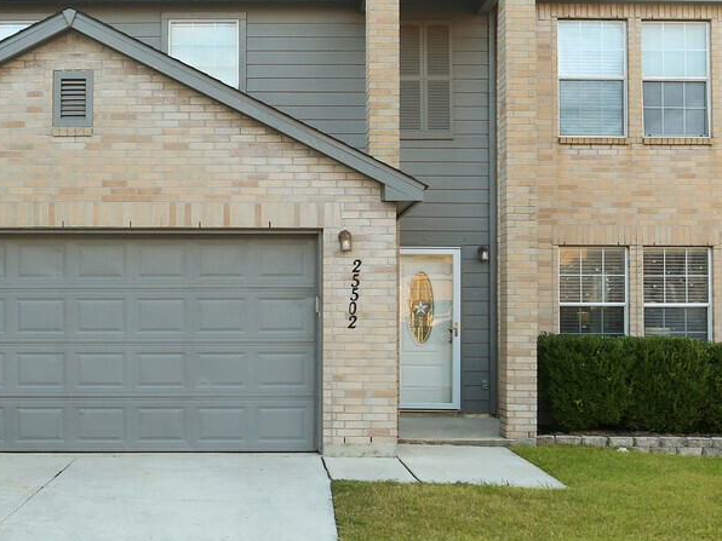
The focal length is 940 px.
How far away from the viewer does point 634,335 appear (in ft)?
42.7

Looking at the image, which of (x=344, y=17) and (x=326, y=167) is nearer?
(x=326, y=167)

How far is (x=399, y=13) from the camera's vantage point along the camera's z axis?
496 inches

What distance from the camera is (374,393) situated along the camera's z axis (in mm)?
9917

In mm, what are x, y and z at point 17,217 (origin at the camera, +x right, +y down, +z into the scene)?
(-3576, -551, 9495)

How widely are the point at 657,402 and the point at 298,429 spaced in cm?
450

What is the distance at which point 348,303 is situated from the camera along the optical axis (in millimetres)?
9914

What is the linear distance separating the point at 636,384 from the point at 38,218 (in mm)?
7199

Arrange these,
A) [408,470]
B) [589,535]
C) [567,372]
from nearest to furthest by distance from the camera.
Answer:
[589,535], [408,470], [567,372]

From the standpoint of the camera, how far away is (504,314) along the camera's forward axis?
11889 mm

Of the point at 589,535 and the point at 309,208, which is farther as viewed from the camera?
the point at 309,208

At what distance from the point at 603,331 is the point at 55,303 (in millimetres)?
7522

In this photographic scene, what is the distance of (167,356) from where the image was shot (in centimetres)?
980

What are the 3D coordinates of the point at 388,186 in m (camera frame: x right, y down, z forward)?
(0.25, -0.86, 9.96)

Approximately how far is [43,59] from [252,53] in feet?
13.0

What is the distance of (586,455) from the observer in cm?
1069

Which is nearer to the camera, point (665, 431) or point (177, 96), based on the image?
point (177, 96)

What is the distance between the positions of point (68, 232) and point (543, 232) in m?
6.61

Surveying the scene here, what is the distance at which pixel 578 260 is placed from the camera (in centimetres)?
1350

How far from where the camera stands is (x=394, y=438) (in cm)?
993

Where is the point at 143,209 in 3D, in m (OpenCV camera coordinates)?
(-2.28, -0.63, 9.67)

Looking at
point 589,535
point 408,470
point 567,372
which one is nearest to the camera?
point 589,535

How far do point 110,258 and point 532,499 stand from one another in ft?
15.9
